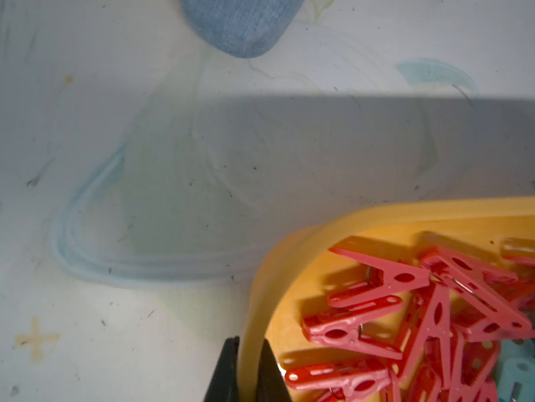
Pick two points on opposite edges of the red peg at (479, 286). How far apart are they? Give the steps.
Real size ≈ 2.7 cm
Edge pixels: (468, 302), (495, 266)
Apparent size = sqrt((495 - 468)^2 + (302 - 266)^2) = 45 px
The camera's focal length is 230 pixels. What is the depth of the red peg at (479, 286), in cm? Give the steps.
Depth = focal length * real size / apparent size = 230 * 2.7 / 45 = 13.8 cm
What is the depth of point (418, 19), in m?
0.15
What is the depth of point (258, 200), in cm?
14.2
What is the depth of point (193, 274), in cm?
14.0
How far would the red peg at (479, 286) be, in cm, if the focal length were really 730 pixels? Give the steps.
Depth = focal length * real size / apparent size = 730 * 2.7 / 45 = 43.8 cm
